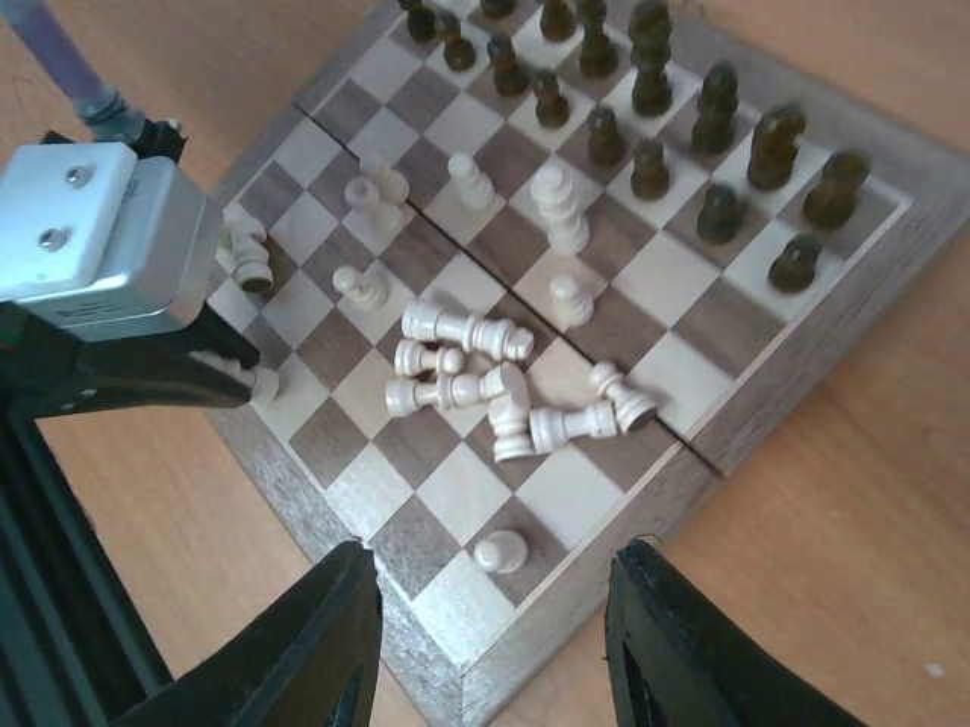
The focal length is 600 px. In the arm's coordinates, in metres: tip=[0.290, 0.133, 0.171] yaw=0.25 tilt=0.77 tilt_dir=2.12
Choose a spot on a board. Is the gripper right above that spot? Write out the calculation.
Board: pixel (732, 352)
Going straight down, the gripper lands at: (594, 552)
Error right in the image ≈ 0.054 m
Error up in the image ≈ 0.072 m
Image right, in the arm's axes = (cos(yaw), sin(yaw)) = (cos(0.25), sin(0.25)) = (0.969, 0.247)
Image up, in the arm's axes = (-sin(yaw), cos(yaw)) = (-0.247, 0.969)
Move = error right * image right + error up * image up = 0.054 * (0.969, 0.247) + 0.072 * (-0.247, 0.969) = (0.035, 0.083) m
Target = tip + move = (0.290, 0.133) + (0.035, 0.083) = (0.325, 0.216) m
Length of the move = sqrt(0.035^2 + 0.083^2) = 0.090 m
Lined up (within 0.02 m)? 0.090 >= 0.02, so no
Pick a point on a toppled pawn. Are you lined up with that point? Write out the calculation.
Toppled pawn: pixel (793, 271)
Going straight down, the gripper lands at: (594, 552)
Error right in the image ≈ 0.075 m
Error up in the image ≈ 0.094 m
Image right, in the arm's axes = (cos(yaw), sin(yaw)) = (cos(0.25), sin(0.25)) = (0.969, 0.247)
Image up, in the arm's axes = (-sin(yaw), cos(yaw)) = (-0.247, 0.969)
Move = error right * image right + error up * image up = 0.075 * (0.969, 0.247) + 0.094 * (-0.247, 0.969) = (0.049, 0.110) m
Target = tip + move = (0.290, 0.133) + (0.049, 0.110) = (0.339, 0.243) m
Length of the move = sqrt(0.049^2 + 0.110^2) = 0.120 m
Lined up (within 0.02 m)? 0.120 >= 0.02, so no
